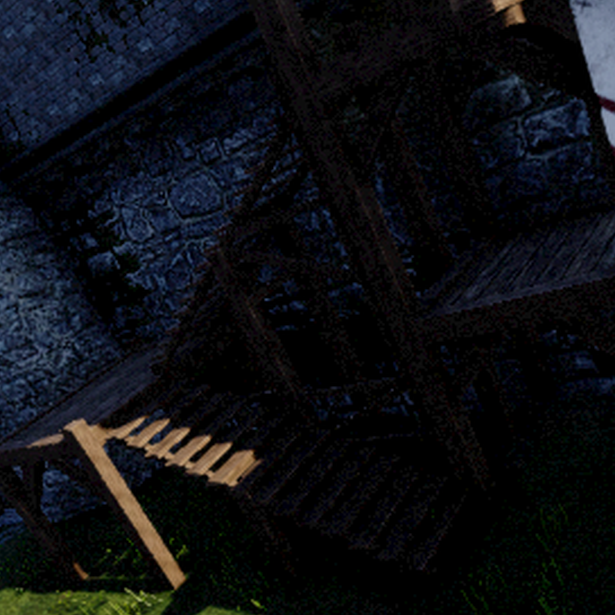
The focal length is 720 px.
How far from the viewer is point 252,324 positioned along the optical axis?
1079 centimetres

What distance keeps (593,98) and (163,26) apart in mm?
8439

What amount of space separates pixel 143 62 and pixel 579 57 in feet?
30.1

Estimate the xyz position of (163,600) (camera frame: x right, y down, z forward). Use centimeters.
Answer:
(-231, 480, 1130)

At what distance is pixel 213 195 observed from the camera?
578 inches

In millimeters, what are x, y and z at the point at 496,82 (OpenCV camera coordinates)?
(2766, -3150, 10896)

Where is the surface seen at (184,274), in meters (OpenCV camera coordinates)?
(-2.63, -0.58, 16.11)

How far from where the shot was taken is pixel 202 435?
11061mm

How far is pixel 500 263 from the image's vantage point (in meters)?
9.98

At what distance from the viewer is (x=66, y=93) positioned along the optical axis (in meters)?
14.9

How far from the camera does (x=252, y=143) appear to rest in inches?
538

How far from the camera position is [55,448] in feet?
37.2

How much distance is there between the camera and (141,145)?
49.6 feet

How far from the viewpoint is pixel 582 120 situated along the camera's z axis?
10463 millimetres

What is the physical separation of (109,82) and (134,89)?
0.60m

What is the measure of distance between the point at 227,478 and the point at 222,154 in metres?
6.59

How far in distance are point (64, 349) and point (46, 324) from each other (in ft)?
2.15
